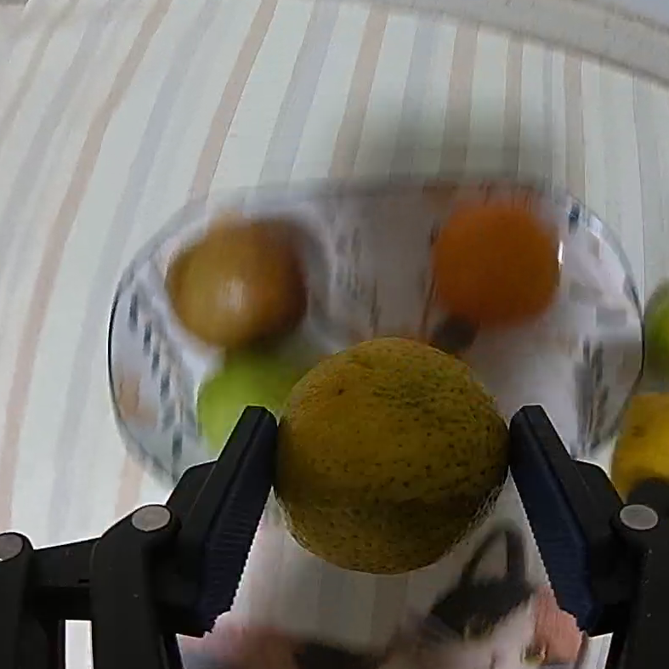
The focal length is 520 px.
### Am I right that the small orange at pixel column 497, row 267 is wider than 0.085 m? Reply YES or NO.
NO

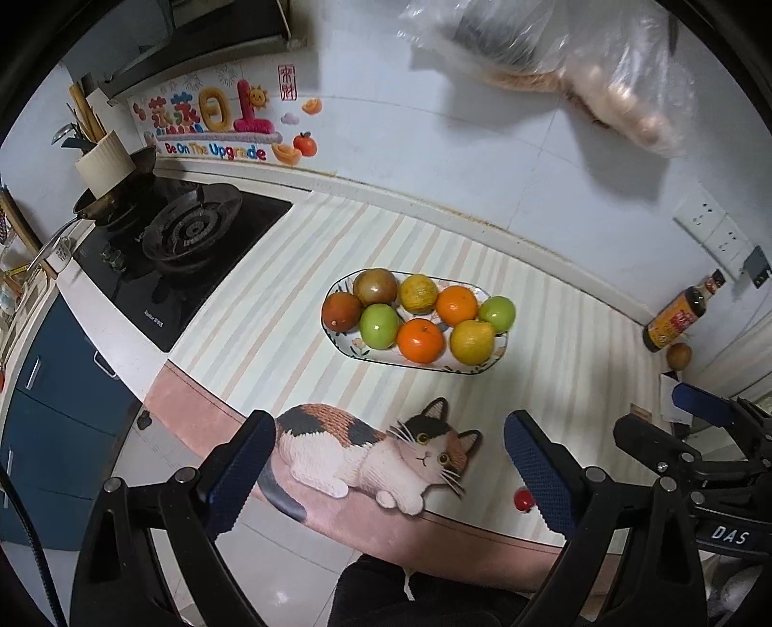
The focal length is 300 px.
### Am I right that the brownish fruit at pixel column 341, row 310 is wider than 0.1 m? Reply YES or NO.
NO

